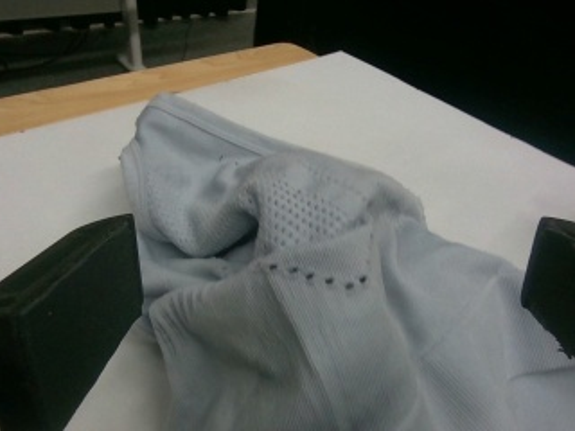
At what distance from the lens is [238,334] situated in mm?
134

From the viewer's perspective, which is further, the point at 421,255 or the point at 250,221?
the point at 421,255

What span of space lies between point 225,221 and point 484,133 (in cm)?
36.1

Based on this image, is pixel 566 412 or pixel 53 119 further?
pixel 53 119

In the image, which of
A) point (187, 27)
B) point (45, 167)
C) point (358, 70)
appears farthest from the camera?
point (187, 27)

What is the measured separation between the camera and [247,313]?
0.132 m

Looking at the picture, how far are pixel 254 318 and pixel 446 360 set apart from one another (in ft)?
0.286

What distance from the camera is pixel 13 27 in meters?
1.639

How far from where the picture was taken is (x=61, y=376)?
6.1 cm

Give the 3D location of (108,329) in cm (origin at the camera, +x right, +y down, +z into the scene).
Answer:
(-3.3, 2.1, 7.2)

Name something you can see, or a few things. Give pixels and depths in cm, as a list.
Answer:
- cloth (318, 297): 12.4 cm

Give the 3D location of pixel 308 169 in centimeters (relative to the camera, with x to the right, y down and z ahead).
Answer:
(0.9, -1.9, 16.5)

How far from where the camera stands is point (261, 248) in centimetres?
14.0

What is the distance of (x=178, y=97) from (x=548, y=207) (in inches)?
12.69

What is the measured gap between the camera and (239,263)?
17.3 cm

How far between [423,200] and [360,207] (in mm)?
192

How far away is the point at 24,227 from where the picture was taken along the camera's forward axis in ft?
0.771

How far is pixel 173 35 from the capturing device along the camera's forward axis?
2046 millimetres
